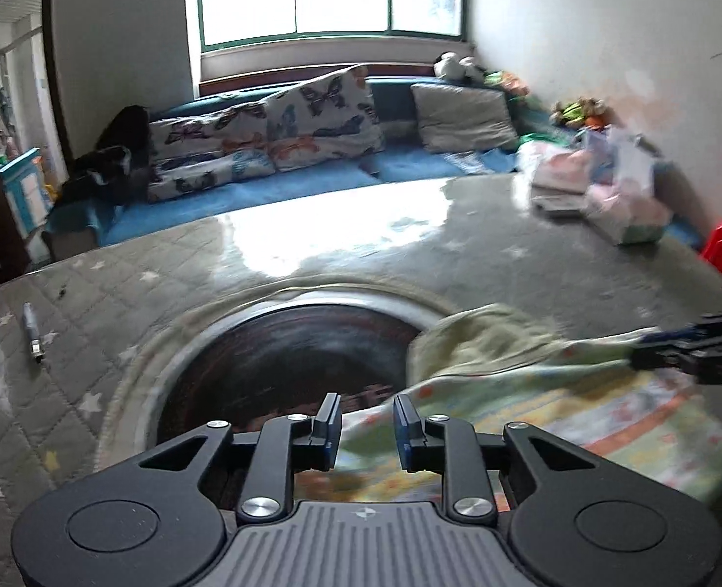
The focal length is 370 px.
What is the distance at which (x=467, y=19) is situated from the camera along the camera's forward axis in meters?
2.339

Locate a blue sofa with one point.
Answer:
(247, 195)

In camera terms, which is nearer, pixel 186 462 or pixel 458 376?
pixel 186 462

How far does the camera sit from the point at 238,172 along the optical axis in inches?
58.51

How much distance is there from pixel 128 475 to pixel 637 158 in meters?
0.619

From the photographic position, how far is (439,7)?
2.255 m

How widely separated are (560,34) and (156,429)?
2.616 metres

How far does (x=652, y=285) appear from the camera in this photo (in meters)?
0.332

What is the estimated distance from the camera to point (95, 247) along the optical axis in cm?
103.4

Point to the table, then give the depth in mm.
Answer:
[316, 244], 396 mm

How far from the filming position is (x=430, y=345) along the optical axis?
257mm

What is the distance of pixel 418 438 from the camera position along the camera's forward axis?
0.103 meters

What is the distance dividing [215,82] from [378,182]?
124.8 centimetres

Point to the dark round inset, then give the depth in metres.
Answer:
(277, 352), 0.274 metres

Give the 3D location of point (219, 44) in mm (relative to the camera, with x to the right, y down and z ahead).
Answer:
(-996, -1758, 1982)

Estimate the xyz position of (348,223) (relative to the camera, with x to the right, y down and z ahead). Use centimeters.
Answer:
(-1.6, -8.4, 43.4)

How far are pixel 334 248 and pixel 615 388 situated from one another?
30.0 centimetres

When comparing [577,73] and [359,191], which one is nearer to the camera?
[359,191]

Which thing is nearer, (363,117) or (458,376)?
(458,376)

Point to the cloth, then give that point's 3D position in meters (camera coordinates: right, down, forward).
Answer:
(537, 401), at (0.110, 0.066, 0.201)

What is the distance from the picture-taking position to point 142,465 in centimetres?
6.7
